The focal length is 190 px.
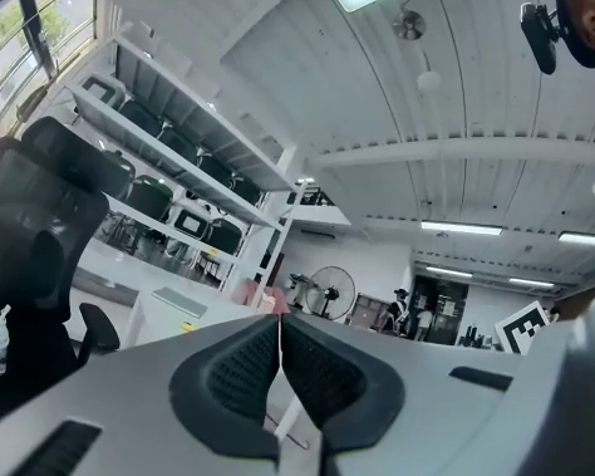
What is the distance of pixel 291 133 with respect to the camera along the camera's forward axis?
8.041 feet

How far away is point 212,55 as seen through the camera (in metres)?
1.440

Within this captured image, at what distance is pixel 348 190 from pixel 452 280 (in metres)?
5.614

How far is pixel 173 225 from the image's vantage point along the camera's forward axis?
1212mm

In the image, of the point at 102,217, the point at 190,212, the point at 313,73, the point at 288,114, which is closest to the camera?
the point at 102,217

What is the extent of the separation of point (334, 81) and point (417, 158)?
1.341 meters

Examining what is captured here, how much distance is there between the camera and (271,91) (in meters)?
2.006

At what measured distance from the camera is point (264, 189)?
2.285 metres

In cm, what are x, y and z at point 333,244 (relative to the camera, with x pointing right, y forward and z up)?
(110.0, 584.9, -19.8)

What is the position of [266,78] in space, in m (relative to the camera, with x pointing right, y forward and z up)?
(-0.340, 1.835, 1.923)

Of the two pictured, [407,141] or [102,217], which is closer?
[102,217]

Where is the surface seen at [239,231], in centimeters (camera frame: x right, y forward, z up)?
(-52.2, 165.6, 5.3)

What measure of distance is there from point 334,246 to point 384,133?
4.010m

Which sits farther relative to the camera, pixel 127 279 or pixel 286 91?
pixel 286 91

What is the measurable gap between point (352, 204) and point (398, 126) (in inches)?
85.63

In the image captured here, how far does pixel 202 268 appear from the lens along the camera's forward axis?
465.6 centimetres

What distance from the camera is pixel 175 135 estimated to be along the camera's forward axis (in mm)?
1087

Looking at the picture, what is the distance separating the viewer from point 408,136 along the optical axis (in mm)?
1987

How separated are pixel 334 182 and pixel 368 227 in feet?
5.944

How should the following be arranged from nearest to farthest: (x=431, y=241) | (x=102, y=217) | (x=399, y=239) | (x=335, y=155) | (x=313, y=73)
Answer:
(x=102, y=217) < (x=313, y=73) < (x=335, y=155) < (x=431, y=241) < (x=399, y=239)

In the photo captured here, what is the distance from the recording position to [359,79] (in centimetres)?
154.8

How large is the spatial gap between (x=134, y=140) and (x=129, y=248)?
9.288ft

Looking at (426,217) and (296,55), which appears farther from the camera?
(426,217)
